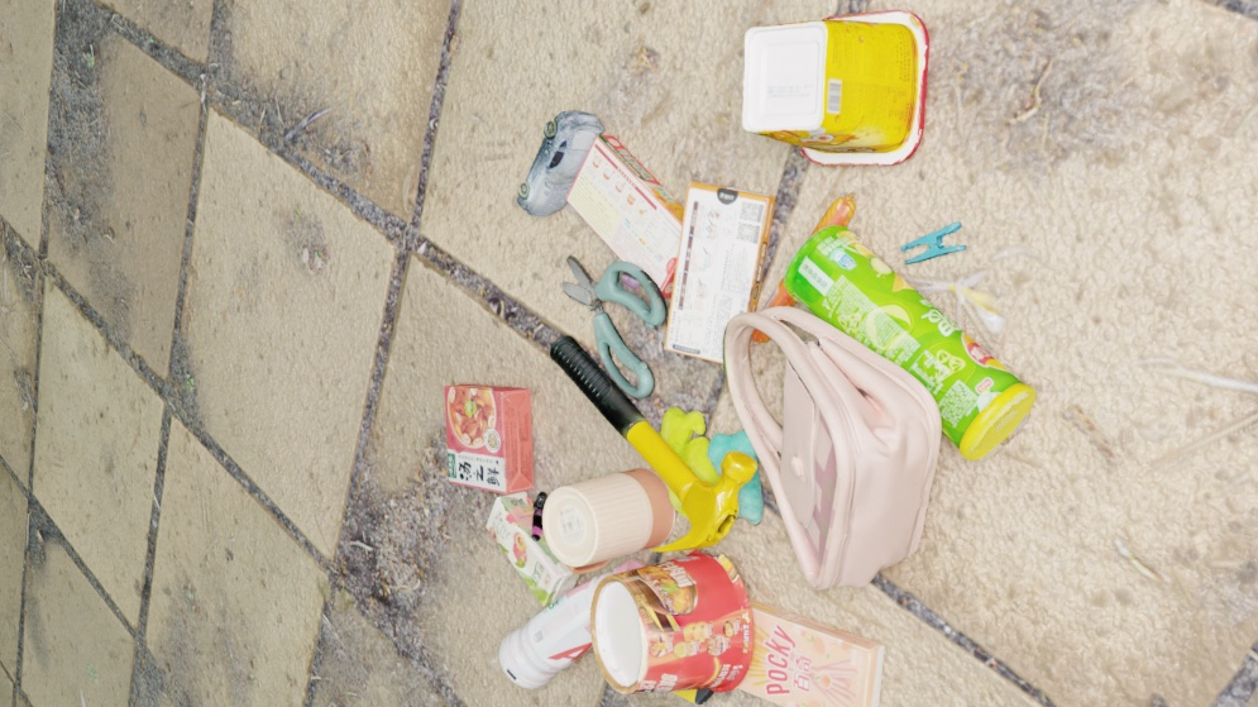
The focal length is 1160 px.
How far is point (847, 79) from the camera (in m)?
0.827
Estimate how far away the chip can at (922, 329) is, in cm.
90.5
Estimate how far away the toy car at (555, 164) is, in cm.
114.1
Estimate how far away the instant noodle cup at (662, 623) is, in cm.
107.5
